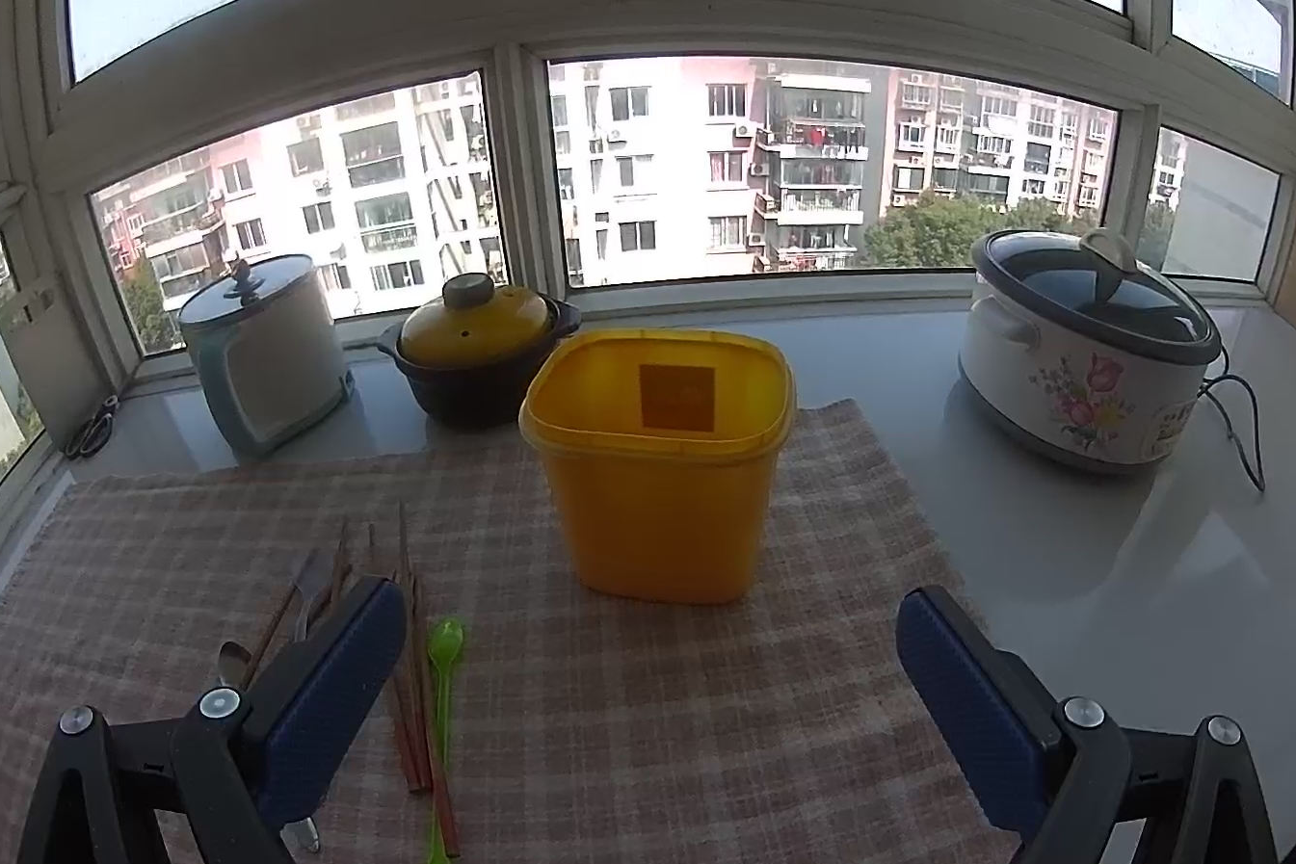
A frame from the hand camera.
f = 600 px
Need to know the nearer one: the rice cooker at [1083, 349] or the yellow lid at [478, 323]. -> the rice cooker
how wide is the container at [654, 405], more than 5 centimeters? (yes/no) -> yes
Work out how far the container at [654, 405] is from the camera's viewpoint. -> 40 centimeters
